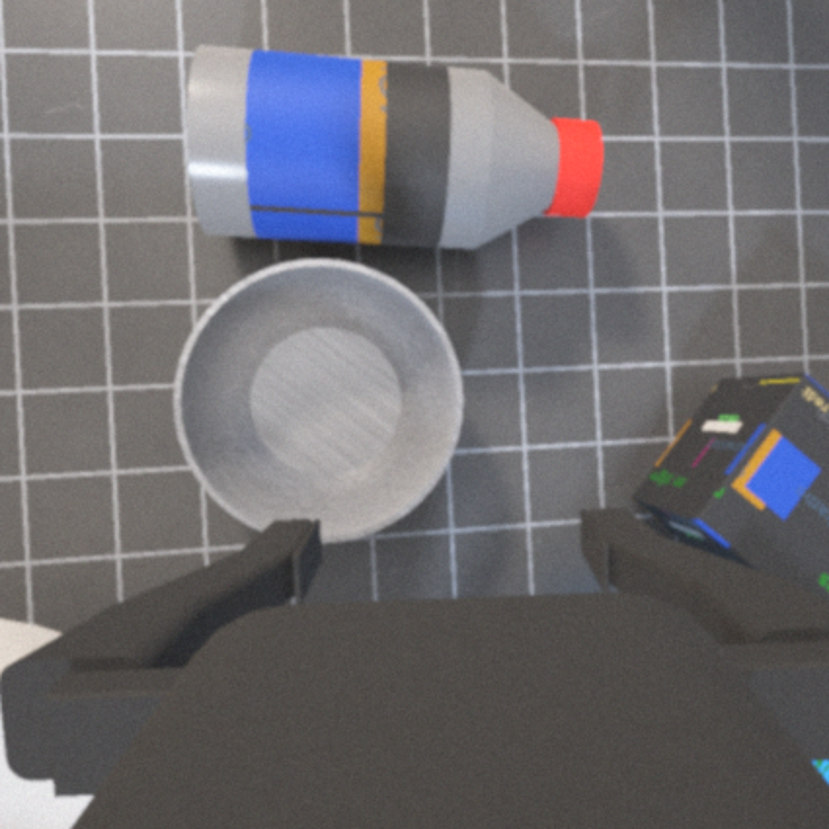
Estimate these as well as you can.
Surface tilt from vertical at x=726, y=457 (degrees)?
0 degrees
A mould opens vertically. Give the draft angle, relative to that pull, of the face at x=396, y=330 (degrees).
35 degrees
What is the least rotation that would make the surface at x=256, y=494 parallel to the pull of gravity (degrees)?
26 degrees
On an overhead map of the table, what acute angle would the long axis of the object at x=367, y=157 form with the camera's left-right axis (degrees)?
1 degree
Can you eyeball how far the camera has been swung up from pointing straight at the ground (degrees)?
4 degrees
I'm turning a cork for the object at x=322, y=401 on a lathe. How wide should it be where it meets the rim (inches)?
3 in
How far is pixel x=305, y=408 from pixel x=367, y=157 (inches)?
3 in
